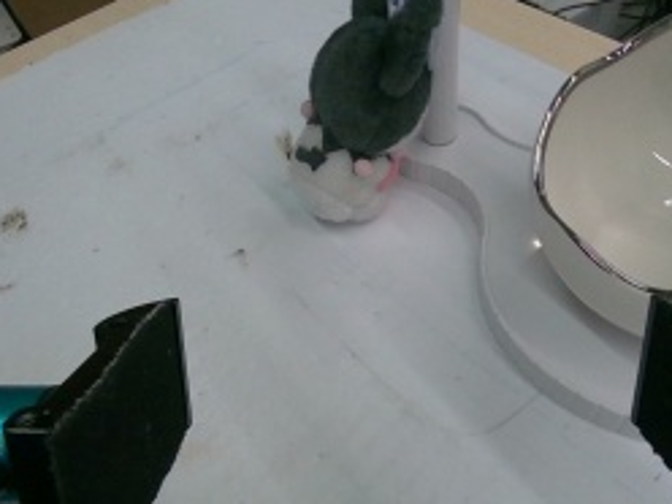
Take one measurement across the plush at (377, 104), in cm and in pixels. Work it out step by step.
Real size ≈ 5.3 cm
Opposite edges: (310, 86), (420, 116)
Size in pixels = √((420 − 310)² + (116 − 86)²) = 114 px
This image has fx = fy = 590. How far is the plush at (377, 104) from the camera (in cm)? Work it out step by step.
Depth = focal length × real size ÷ size in pixels = 590 × 5.3 ÷ 114 = 27.4 cm
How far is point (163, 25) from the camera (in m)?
0.490
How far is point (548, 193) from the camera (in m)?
0.244
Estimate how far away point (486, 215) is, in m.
0.301
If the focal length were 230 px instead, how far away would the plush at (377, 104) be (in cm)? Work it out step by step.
Depth = focal length × real size ÷ size in pixels = 230 × 5.3 ÷ 114 = 10.7 cm
